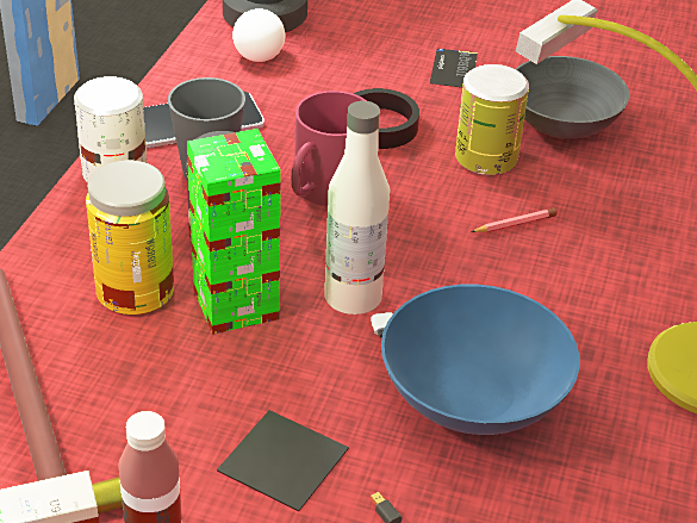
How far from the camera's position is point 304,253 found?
1.457 meters

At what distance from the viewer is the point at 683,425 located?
1.286m

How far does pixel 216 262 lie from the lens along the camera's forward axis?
1.296 meters

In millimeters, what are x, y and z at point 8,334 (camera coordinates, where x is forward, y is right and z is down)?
(1307, -329, 70)

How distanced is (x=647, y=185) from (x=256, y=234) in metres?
0.522

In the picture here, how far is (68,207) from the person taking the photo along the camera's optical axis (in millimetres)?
1500

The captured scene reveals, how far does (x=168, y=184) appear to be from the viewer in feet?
5.051

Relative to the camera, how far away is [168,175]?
1552 mm

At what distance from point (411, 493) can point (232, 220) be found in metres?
0.302

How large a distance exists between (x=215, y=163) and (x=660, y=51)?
1.356 ft

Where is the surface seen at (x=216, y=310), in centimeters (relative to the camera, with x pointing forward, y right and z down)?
(133.5, -13.1, 4.8)

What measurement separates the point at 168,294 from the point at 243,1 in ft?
1.834

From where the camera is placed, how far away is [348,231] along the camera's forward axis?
51.85 inches

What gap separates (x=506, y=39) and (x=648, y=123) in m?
0.244

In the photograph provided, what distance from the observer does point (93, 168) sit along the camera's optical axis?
1.505 meters

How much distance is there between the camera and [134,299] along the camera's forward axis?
135.1 cm

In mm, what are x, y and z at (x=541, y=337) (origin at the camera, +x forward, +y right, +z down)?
(1320, 188, 74)

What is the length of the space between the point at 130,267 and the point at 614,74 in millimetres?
677
